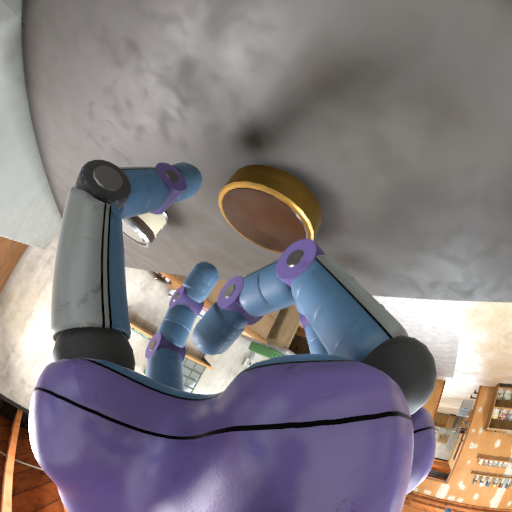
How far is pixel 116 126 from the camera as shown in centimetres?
18.2

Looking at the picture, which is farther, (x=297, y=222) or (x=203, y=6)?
(x=297, y=222)

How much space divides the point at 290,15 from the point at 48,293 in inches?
73.53

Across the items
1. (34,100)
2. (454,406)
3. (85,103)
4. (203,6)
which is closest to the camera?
(203,6)

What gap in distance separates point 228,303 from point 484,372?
4734mm

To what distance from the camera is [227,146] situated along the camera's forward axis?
15.3 cm

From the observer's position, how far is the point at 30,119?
0.768 feet

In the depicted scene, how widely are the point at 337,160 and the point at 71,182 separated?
52.6 cm

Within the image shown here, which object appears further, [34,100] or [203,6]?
[34,100]

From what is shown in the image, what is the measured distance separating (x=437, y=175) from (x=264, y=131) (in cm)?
9.7

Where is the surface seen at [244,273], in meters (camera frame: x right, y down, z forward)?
(-0.016, 0.025, 0.346)

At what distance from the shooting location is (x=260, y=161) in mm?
152

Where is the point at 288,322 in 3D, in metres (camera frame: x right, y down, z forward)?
(0.279, 0.572, 2.060)

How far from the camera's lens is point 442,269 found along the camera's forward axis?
14.5 cm

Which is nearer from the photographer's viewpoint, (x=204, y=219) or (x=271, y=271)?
(x=271, y=271)

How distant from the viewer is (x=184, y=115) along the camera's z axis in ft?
0.47

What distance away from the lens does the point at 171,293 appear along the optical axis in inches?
69.73

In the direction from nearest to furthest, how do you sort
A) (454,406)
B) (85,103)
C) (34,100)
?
(85,103) → (34,100) → (454,406)

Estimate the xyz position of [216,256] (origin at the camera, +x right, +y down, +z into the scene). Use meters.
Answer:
(-0.055, 0.001, 0.342)

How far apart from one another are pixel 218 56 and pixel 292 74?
1.59 inches

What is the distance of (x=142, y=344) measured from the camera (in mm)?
1681

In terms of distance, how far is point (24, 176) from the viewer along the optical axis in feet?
1.15

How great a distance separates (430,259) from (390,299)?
2.38m
